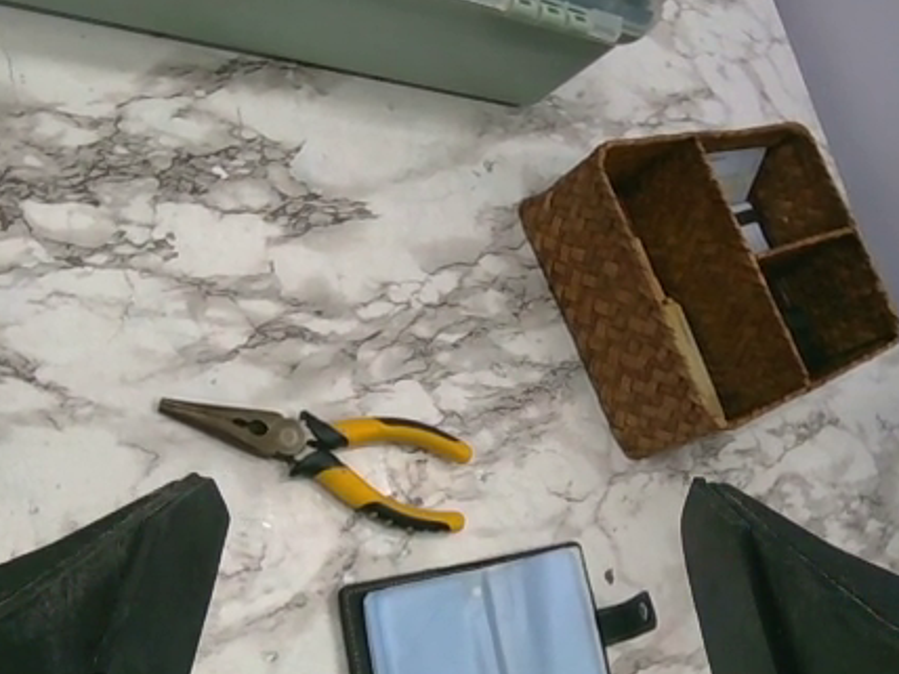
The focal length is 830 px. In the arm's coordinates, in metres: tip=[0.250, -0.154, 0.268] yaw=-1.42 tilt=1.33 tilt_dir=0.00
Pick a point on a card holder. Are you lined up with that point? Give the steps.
Card holder: pixel (477, 660)
Going straight down, the gripper lands at: (139, 645)
Gap right in the picture ≈ 0.167 m
Gap up in the picture ≈ 0.004 m
Picture right, in the arm's axes = (cos(yaw), sin(yaw)) = (cos(-1.42), sin(-1.42)) = (0.150, -0.989)
Picture up, in the arm's axes = (-sin(yaw), cos(yaw)) = (0.989, 0.150)
Move = gap right * picture right + gap up * picture up = 0.167 * (0.150, -0.989) + 0.004 * (0.989, 0.150) = (0.029, -0.165) m
Goal = tip + move = (0.250, -0.154) + (0.029, -0.165) = (0.279, -0.319) m
Length of the move = sqrt(0.029^2 + (-0.165)^2) = 0.168 m
Lined up (within 0.02 m)? 0.168 >= 0.02, so no
